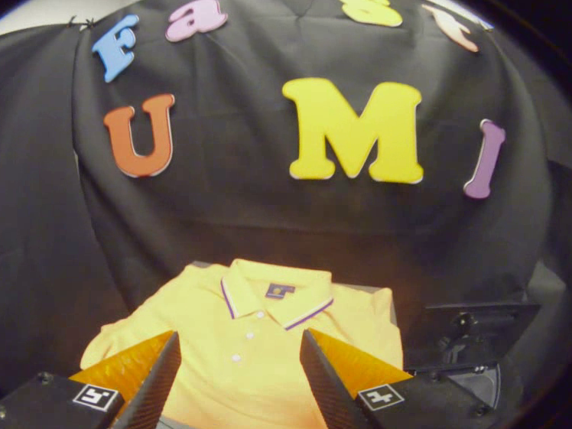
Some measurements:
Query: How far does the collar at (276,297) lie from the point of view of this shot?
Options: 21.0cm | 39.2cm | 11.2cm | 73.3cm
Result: 39.2cm
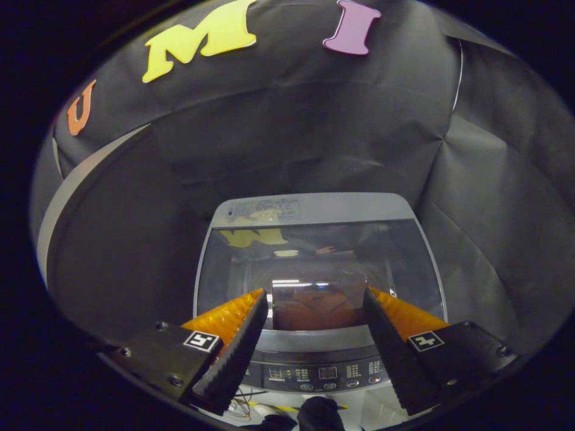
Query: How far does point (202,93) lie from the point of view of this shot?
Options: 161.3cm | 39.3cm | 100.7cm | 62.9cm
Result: 39.3cm
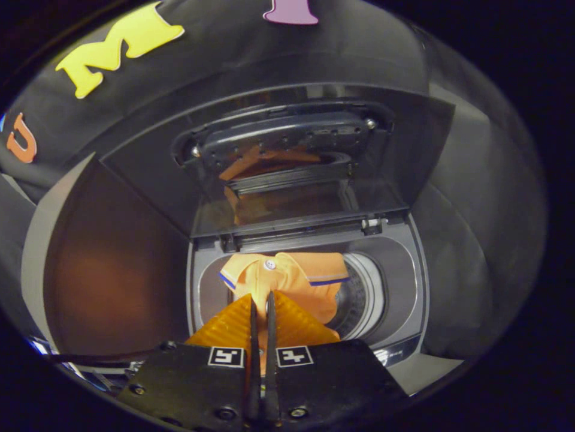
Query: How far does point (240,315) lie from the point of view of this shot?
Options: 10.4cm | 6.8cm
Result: 10.4cm
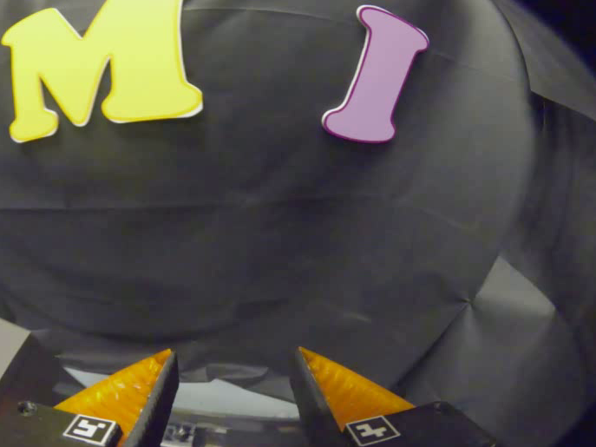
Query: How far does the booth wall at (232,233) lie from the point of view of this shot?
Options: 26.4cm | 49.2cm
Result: 49.2cm
